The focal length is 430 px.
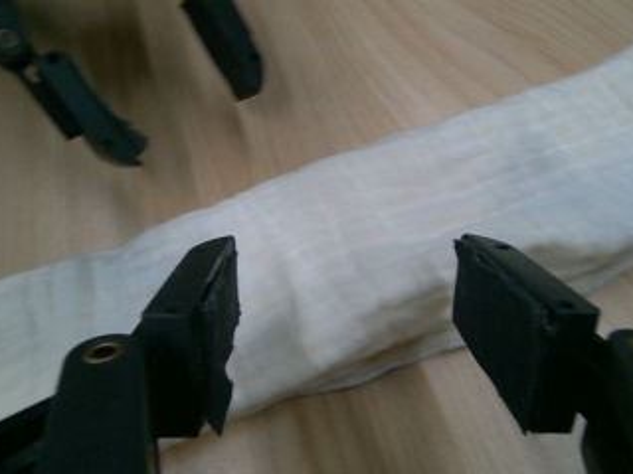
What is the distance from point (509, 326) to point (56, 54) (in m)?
0.14

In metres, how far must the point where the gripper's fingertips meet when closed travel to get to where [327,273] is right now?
0.03

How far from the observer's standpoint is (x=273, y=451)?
11.7 cm

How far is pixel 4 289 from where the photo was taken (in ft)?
0.48

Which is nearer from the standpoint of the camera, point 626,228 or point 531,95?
point 626,228

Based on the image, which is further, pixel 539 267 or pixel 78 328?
pixel 78 328

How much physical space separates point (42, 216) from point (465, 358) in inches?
6.26

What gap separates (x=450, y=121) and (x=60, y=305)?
0.16 metres

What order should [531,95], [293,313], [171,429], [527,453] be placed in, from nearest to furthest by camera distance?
[171,429]
[527,453]
[293,313]
[531,95]

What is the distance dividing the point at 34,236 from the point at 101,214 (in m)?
0.03

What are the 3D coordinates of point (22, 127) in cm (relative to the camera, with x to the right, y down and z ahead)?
(-13.0, -4.9, 18.7)

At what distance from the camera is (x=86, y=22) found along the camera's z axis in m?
0.22

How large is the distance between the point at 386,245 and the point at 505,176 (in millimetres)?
52

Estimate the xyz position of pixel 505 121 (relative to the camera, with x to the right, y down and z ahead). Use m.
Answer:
(0.073, -0.045, 0.167)

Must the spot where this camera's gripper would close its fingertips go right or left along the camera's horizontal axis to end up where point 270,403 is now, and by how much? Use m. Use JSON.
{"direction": "left", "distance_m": 0.020}

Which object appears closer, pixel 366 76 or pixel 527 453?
pixel 527 453

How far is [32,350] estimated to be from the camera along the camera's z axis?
0.14m

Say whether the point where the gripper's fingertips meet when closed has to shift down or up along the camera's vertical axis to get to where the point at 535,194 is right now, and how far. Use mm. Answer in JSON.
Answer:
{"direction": "up", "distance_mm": 21}

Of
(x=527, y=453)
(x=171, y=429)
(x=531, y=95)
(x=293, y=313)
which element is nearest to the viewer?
(x=171, y=429)

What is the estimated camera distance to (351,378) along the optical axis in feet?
0.41

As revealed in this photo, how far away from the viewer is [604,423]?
0.202 feet

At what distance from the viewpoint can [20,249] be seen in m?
0.16

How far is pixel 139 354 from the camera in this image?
2.51 inches

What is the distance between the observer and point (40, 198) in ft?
0.55

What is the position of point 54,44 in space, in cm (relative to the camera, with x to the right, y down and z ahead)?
(-13.3, -9.8, 21.4)

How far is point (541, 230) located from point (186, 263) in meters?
0.12

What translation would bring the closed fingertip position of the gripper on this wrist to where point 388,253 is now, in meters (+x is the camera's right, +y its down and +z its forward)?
(0.017, -0.001, 0.031)
